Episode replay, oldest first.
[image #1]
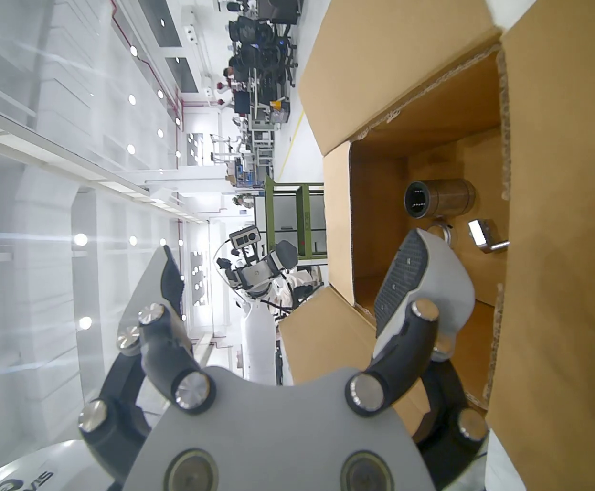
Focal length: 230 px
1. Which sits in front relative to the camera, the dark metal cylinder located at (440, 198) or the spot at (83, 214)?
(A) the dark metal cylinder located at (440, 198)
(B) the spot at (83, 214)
(A)
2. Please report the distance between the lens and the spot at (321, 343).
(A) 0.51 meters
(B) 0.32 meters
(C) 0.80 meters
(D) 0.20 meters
(B)
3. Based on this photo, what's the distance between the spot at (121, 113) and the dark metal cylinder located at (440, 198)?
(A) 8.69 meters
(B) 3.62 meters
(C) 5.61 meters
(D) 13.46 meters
(C)
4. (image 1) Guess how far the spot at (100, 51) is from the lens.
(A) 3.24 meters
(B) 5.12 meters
(A)
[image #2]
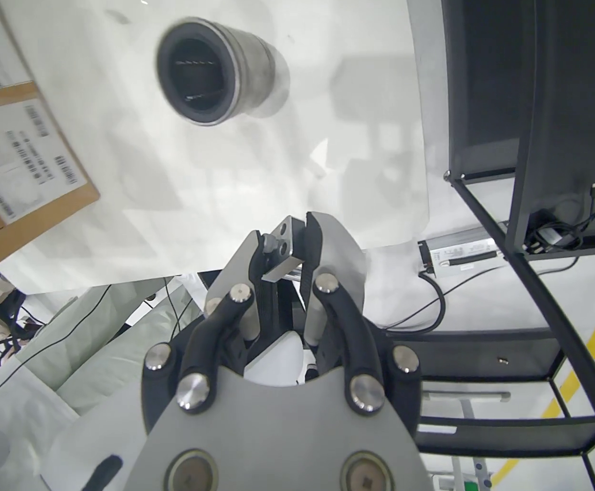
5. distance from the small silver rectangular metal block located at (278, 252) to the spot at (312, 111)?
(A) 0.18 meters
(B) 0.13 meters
(B)
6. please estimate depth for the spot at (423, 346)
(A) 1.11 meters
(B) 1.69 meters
(A)
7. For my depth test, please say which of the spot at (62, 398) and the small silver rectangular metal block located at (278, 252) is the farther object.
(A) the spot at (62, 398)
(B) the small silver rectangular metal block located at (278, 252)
(A)
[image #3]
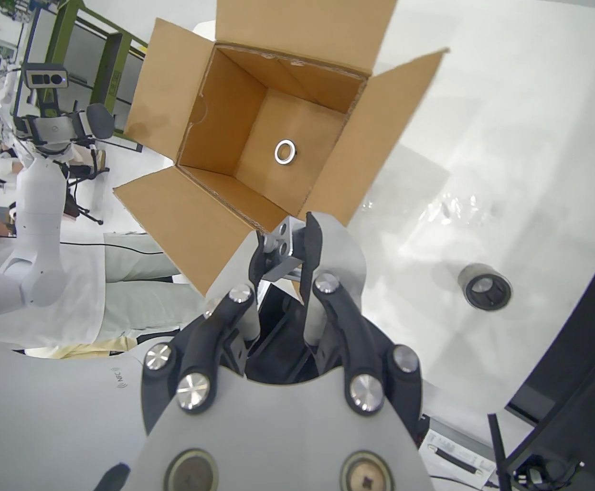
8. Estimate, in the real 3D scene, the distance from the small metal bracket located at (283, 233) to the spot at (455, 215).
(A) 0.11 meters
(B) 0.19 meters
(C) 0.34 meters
(C)
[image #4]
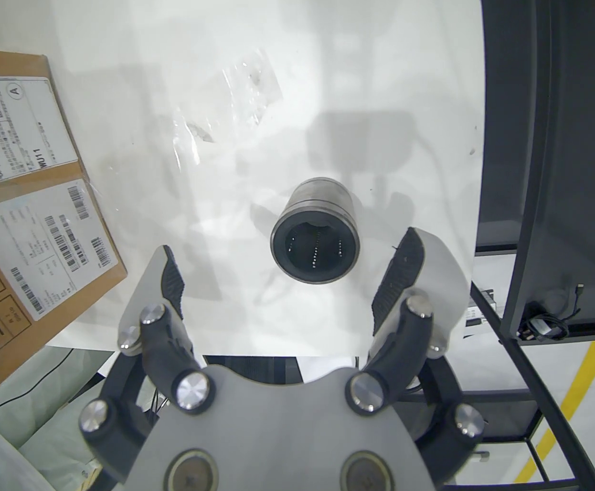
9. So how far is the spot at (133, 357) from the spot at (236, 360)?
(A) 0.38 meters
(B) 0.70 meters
(B)
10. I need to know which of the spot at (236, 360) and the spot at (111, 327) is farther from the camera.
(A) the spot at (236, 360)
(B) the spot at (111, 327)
(A)
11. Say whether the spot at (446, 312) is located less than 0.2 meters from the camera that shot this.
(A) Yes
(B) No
(A)
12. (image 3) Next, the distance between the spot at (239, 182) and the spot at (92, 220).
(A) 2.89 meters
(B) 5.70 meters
(A)
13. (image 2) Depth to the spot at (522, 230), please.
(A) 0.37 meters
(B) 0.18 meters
(A)
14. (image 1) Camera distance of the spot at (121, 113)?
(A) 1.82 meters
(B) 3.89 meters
(B)
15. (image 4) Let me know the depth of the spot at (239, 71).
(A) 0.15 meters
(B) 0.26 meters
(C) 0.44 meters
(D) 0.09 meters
(A)
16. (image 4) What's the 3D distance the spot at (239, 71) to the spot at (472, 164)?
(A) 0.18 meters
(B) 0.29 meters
(A)
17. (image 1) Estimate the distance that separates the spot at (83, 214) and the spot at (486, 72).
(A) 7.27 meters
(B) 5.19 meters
(B)
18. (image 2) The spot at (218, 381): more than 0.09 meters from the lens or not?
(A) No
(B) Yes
(A)
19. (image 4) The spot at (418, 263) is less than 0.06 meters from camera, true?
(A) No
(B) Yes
(A)
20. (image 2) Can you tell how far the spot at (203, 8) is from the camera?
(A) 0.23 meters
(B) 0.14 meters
(B)
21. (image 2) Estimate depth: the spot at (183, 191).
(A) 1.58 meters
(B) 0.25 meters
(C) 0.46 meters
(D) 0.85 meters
(B)
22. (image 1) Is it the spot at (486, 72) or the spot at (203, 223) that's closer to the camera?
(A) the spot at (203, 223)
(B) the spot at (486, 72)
(B)
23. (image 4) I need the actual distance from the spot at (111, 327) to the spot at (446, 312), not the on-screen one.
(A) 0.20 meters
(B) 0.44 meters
(B)
